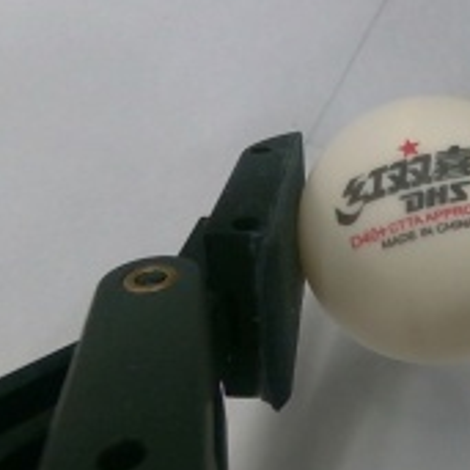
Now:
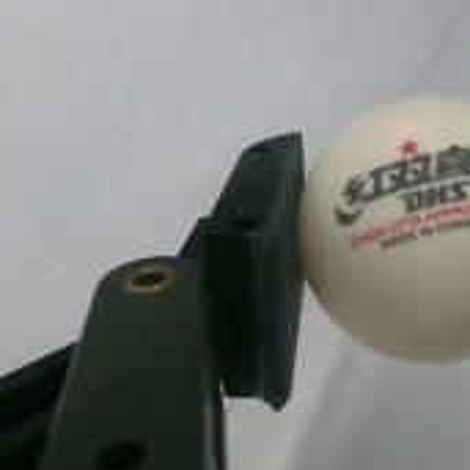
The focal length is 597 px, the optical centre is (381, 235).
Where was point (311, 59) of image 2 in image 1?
[221, 15]
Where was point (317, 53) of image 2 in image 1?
[228, 8]
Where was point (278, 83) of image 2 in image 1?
[176, 51]
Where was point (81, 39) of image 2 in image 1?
out of view
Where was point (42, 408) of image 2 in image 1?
on the gripper
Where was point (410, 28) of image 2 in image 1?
out of view
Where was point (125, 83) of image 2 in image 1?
out of view
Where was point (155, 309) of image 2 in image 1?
on the gripper
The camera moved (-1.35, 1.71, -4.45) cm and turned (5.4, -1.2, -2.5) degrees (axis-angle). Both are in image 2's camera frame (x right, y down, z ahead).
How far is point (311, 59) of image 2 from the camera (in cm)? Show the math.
Match in image 1: (221, 15)
Lens distortion: small
Corrected for the turn = (221, 15) rotated by (-5.4, 1.2, 2.5) degrees = (247, 72)
Shift in x = 247 - 311 = -64 px
Pixels from centre = 247 - 381 = -134 px
Depth = (focal length * move right - pixels from centre * move ahead) / shift = (597 * (-1.35) - (-134) * (-4.45)) / (-64) = (-805.95 - 596.3) / (-64) = -1402.25 / (-64) = 21.9 cm
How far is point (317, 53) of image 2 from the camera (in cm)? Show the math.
Match in image 1: (228, 8)
Lens distortion: small
Corrected for the turn = (228, 8) rotated by (-5.4, 1.2, 2.5) degrees = (254, 65)
Shift in x = 254 - 317 = -63 px
Pixels from centre = 254 - 381 = -127 px
Depth = (focal length * move right - pixels from centre * move ahead) / shift = (597 * (-1.35) - (-127) * (-4.45)) / (-63) = (-805.95 - 565.15) / (-63) = -1371.1 / (-63) = 21.8 cm
